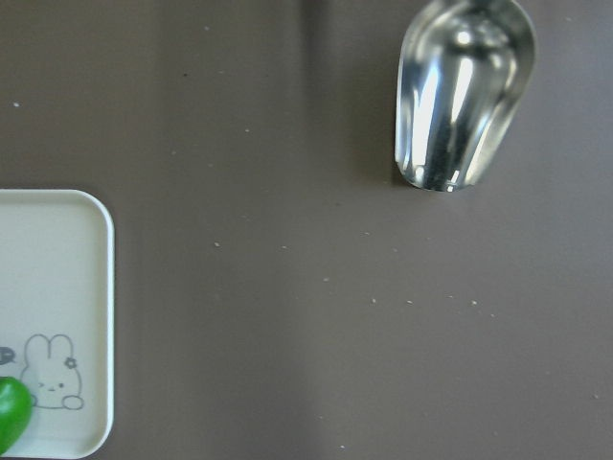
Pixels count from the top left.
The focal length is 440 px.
[request] The point at [306, 19] is less than 200 mm from camera, true?
[reply] No
[request] i need the depth for the point at [168, 175]
A rough figure will do. Answer in a sentence.
[reply] It's about 372 mm away.
[request] So how far away from us is the point at [127, 321] in this picture? A rough figure will do. Answer in a sentence.
[reply] That's 372 mm.
[request] what is distance of the point at [35, 132] to the camera
A rough figure will do. Tell me briefly.
[reply] Somewhere near 377 mm.
[request] Quick check: how far is the point at [306, 19] from the point at [215, 31]? A rough figure will do. Tell me briefly.
[reply] Estimated: 78 mm.
[request] Say how far the point at [424, 394] is from the point at [127, 321]. A rough figure will do. Tell me briefly.
[reply] Around 253 mm.
[request] what is distance between the point at [35, 132] and the point at [49, 364]
A rough figure will do. Tell me briefly.
[reply] Just about 197 mm.
